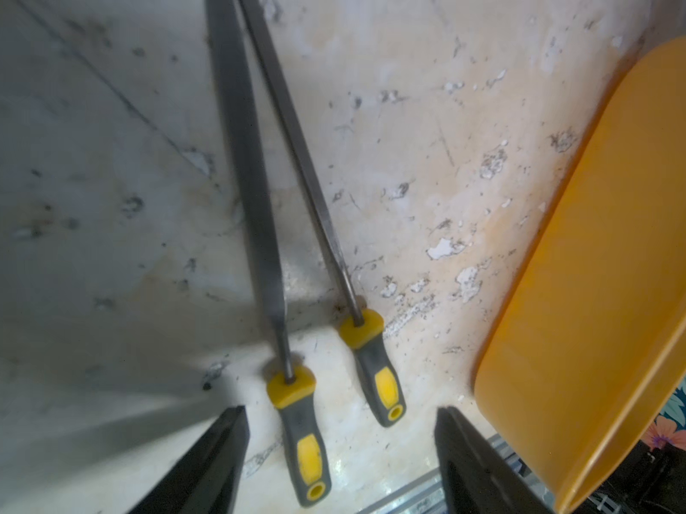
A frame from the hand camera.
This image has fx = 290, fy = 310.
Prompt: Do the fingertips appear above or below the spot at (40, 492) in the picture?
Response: In the picture, the fingertips are above the spot at (40, 492).

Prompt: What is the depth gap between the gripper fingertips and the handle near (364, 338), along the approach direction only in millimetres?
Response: 21 millimeters ahead.

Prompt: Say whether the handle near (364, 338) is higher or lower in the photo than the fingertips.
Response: The handle near (364, 338) is higher in the photo.

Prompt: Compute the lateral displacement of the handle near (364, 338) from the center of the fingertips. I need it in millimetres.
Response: About 7 millimeters right, I think.

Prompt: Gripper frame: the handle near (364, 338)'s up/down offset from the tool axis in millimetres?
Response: Roughly 14 millimeters up.

